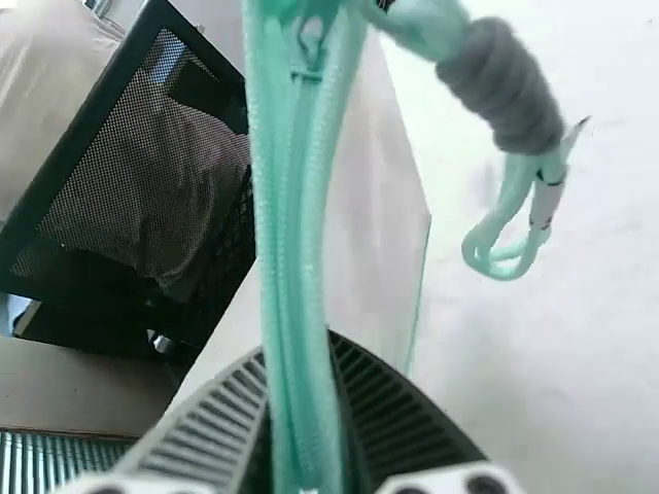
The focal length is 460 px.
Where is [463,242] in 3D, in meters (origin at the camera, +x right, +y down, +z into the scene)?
(0.096, -0.004, 0.337)

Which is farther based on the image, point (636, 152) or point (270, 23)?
point (636, 152)

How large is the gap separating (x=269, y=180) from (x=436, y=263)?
0.27 m

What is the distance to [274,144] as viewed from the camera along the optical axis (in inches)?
4.03

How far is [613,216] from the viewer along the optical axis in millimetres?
272

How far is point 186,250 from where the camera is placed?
2.791 feet

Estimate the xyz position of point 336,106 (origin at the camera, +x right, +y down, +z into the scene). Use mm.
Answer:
(1, -31, 102)

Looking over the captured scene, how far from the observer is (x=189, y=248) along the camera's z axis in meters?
0.85

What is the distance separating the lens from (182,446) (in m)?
0.09

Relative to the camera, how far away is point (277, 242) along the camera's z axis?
0.10 m

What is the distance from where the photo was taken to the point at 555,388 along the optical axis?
0.25 meters

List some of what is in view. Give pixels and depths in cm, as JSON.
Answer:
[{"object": "green zip", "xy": [293, 258], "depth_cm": 10.3}]

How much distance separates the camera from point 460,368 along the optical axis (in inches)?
11.74

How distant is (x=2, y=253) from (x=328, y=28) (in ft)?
2.59

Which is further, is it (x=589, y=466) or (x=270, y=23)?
(x=589, y=466)

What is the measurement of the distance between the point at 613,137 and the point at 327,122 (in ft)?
0.87

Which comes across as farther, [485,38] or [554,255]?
[554,255]

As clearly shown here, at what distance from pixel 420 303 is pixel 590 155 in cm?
14.9
